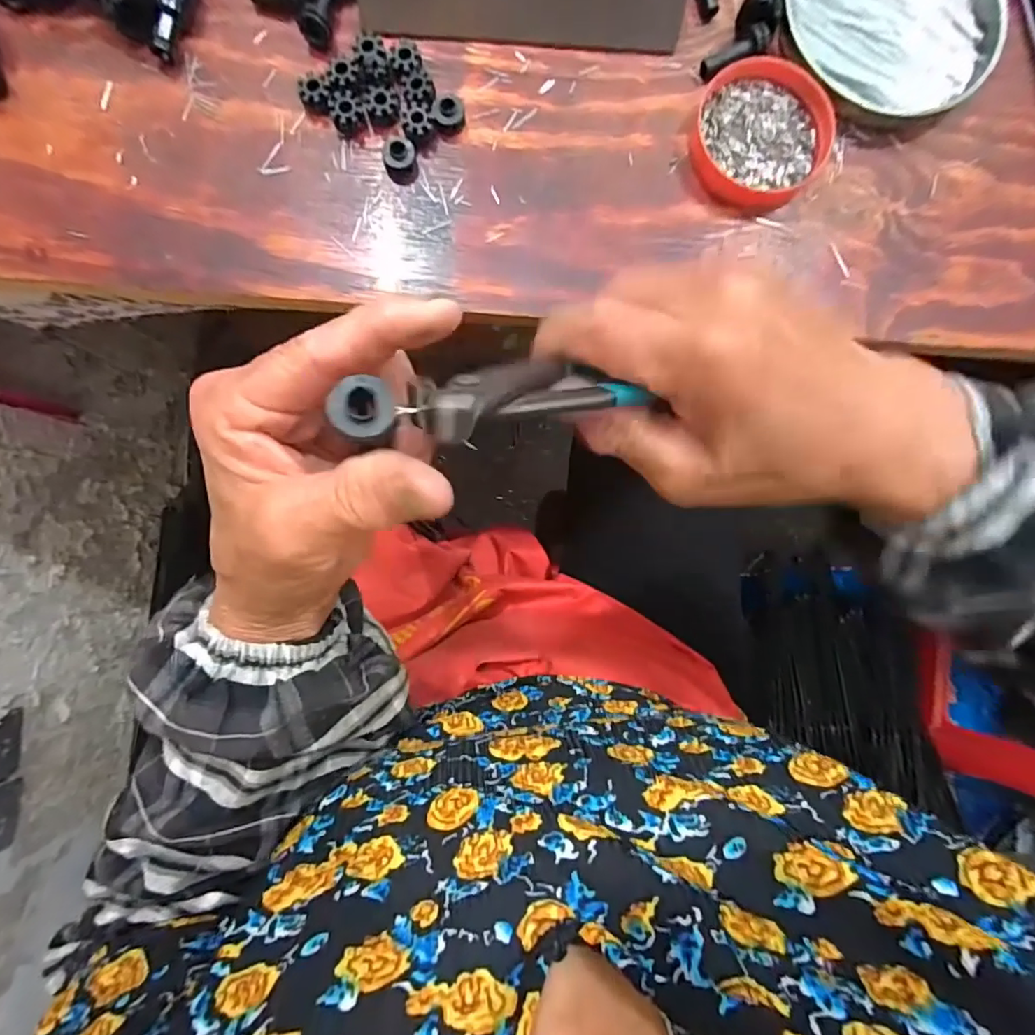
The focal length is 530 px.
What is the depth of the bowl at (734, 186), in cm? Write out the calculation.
Endpoints: (762, 55), (762, 213)
Real span ~ 9.3 cm
Span in the image = 213 - 55 = 158 px
Distance from the camera = focal length * real span / span in the image = 530 * 9.3 / 158 = 31.2 cm
